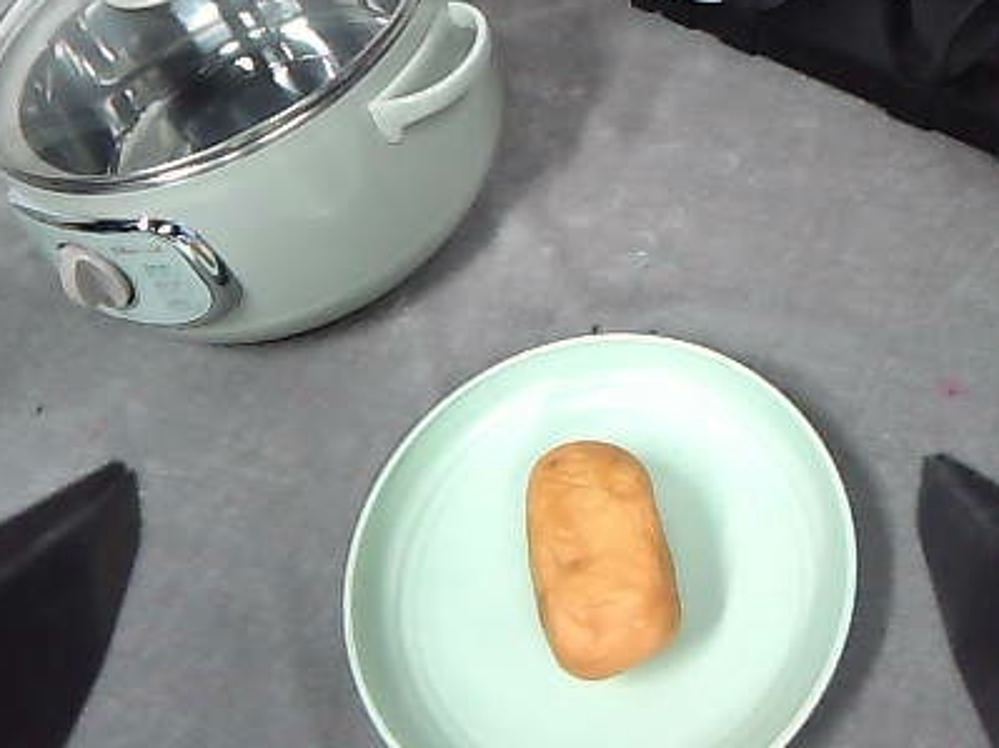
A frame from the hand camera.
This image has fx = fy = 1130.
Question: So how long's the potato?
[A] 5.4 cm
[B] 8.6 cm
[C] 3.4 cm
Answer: B

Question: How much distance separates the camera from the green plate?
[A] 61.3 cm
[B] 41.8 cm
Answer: B

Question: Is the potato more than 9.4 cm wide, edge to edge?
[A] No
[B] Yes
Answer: A

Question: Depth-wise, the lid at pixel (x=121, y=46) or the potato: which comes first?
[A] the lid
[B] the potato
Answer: B

